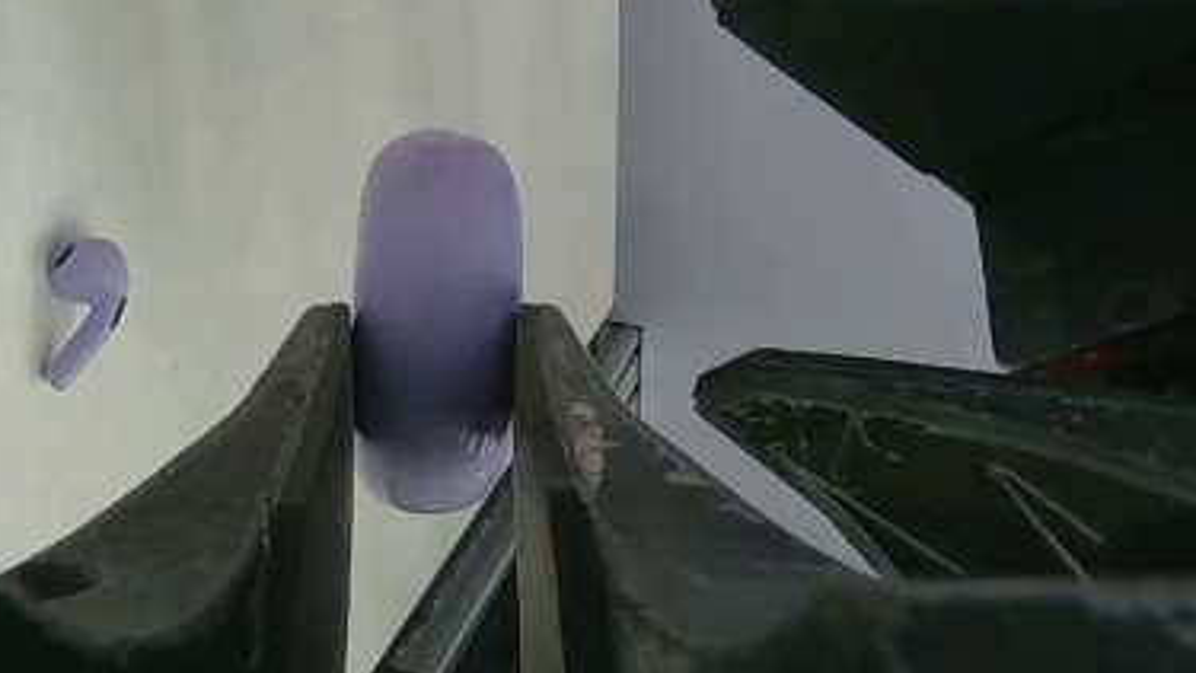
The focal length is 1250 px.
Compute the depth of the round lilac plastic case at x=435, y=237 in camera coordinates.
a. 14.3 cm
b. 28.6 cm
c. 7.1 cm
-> a
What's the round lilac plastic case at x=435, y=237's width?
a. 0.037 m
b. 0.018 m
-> b
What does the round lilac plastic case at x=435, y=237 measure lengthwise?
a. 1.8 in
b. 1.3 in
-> a
